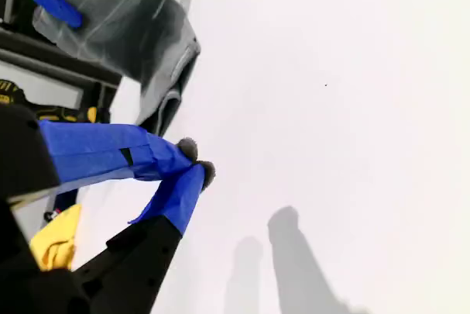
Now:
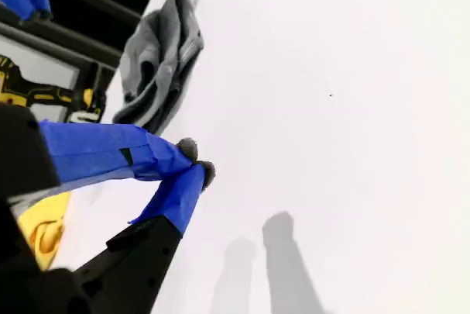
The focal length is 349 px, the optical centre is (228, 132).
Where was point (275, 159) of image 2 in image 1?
[276, 153]
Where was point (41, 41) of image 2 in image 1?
[44, 65]
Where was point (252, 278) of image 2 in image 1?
[261, 277]
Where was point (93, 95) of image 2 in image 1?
[97, 113]
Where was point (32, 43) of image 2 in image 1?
[35, 68]
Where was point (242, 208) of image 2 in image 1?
[246, 206]
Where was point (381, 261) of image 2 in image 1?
[390, 245]
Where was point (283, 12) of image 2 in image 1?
[274, 7]
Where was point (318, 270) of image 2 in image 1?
[327, 262]
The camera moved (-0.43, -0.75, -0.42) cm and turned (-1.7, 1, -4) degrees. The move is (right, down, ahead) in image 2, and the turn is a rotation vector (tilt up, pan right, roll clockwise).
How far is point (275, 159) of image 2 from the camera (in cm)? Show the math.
Match in image 1: (276, 153)
Lens distortion: small
Without the rotation = (276, 153) rotated by (1.7, -1, 4) degrees = (269, 146)
Disparity in y = 146 - 159 = -13 px
Pixels from centre = 146 - 132 = 14 px
Depth = (focal length * move down - pixels from centre * move ahead) / disparity = (349 * (-0.75) - 14 * (-0.42)) / (-13) = (-261.75 - (-5.88)) / (-13) = -255.87 / (-13) = 19.7 cm
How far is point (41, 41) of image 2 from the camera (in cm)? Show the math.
Match in image 1: (44, 65)
Lens distortion: small
Without the rotation = (44, 65) rotated by (1.7, -1, 4) degrees = (40, 40)
Disparity in x = 40 - 41 = -1 px, too small to triangulate
Estimated depth ~ 311.2 cm
